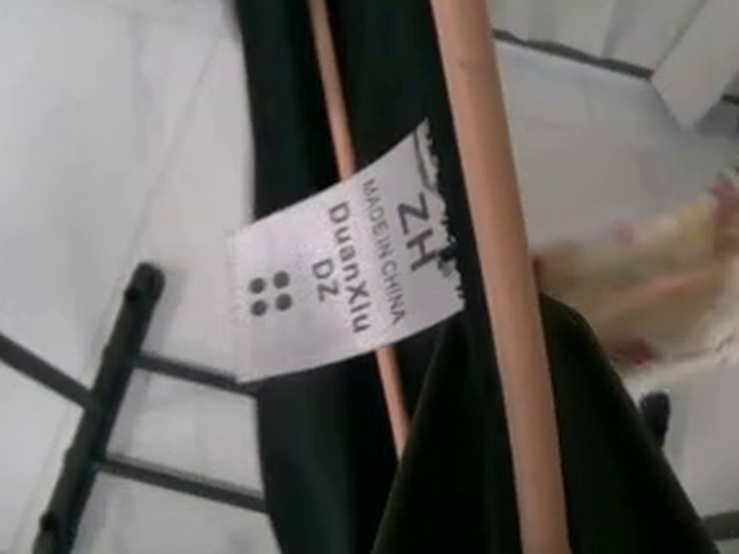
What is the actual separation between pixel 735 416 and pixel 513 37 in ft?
2.18

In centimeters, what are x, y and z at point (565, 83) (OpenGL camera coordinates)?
(30.7, 29.9, -129.6)

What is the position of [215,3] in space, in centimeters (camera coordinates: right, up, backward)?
(-23.5, 42.1, -134.4)

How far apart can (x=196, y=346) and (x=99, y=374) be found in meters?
0.13

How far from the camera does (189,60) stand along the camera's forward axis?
1.32m

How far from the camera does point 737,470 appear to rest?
3.567ft

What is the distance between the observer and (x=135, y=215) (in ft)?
4.08

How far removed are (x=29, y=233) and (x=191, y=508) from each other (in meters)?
0.46

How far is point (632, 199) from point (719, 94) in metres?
0.19

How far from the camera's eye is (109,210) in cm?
124.5

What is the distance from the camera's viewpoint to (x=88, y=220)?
4.068 ft

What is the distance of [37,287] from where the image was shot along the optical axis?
1208 mm

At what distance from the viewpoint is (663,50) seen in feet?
4.03

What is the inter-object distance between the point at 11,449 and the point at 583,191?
879mm

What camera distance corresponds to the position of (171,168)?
126.3 cm

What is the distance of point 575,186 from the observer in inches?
48.75

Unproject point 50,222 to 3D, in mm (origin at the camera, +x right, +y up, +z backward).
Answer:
(-454, 75, -1238)
